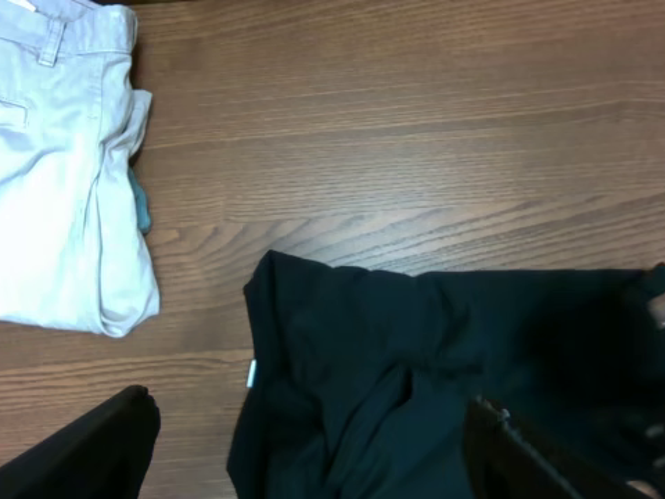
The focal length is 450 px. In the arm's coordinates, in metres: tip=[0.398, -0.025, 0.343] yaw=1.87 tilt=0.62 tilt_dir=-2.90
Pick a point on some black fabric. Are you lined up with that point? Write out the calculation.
Black fabric: pixel (384, 345)
Where the gripper would land, going straight down: (292, 344)
Offset right in the image ≈ 0.087 m
Offset up in the image ≈ 0.000 m
Image right, in the arm's axes = (cos(yaw), sin(yaw)) = (cos(1.87), sin(1.87)) = (-0.295, 0.956)
Image up, in the arm's axes = (-sin(yaw), cos(yaw)) = (-0.956, -0.295)
Move = offset right × image right + offset up × image up = 0.087 × (-0.295, 0.956) + 0.000 × (-0.956, -0.295) = (-0.026, 0.083) m
Target = tip + move = (0.398, -0.025) + (-0.026, 0.083) = (0.372, 0.058) m
Length of the move = √((-0.026)² + 0.083²) = 0.087 m
Lined up (within 0.02 m)? 0.087 ≥ 0.02, so no
